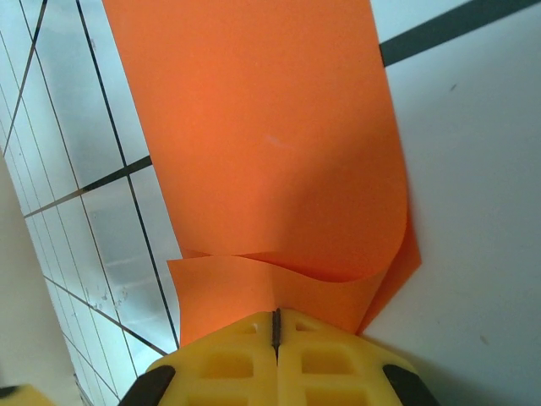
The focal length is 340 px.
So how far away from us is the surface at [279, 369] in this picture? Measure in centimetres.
6.2 cm.
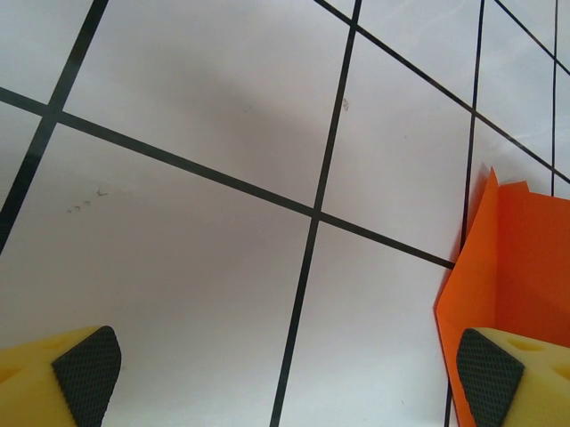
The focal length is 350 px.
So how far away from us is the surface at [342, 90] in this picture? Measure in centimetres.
16.6 cm.
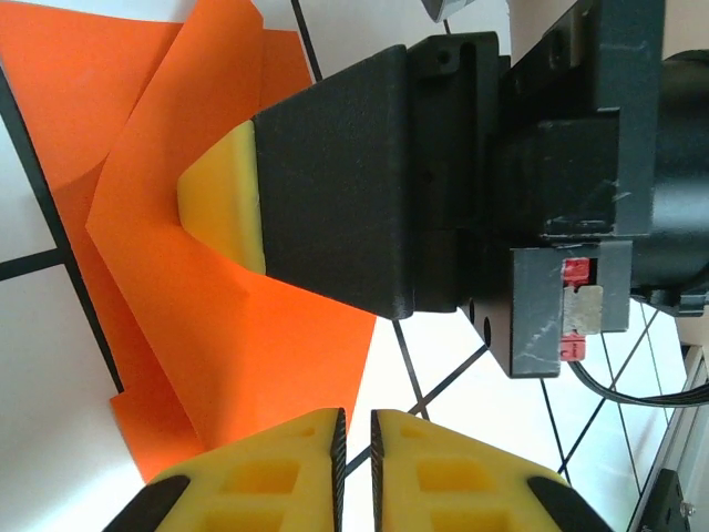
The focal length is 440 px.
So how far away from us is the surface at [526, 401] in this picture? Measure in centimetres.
24.4 cm.
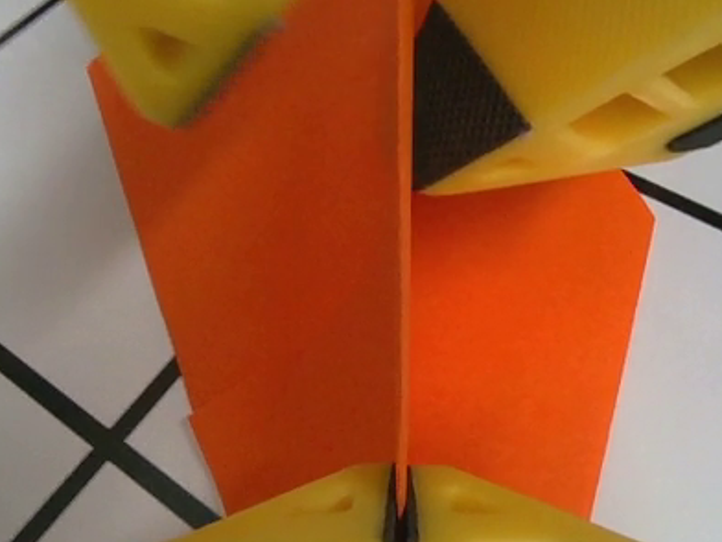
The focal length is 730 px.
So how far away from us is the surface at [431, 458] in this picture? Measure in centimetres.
12.3 cm.
